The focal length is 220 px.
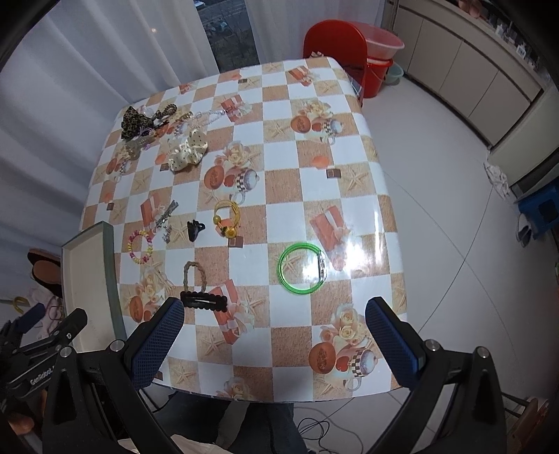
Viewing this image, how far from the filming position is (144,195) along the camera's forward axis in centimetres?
40.4

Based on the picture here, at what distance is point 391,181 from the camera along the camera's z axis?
3.089ft

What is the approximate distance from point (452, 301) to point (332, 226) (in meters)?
0.94

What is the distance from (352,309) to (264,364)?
16.0cm

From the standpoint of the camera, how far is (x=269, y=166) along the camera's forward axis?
1.243ft

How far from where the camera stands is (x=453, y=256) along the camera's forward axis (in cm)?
79.7

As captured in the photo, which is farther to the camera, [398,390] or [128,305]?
[398,390]

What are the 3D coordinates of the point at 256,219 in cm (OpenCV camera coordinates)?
(-2.8, -3.2, 35.7)

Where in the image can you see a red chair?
(335,42)

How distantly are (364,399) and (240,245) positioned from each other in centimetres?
92.2

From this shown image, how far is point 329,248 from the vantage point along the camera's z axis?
0.33 meters

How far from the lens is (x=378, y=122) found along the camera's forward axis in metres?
1.04

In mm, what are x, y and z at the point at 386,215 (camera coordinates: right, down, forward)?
(187, -38, 321)

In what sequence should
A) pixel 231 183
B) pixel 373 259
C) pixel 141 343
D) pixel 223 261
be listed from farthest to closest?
pixel 231 183 → pixel 223 261 → pixel 373 259 → pixel 141 343

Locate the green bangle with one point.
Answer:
[302,267]

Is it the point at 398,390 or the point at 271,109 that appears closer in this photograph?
the point at 271,109

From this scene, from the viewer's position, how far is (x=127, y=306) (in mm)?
348

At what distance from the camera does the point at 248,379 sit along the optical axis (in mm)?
291

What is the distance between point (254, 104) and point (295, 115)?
10.7 centimetres
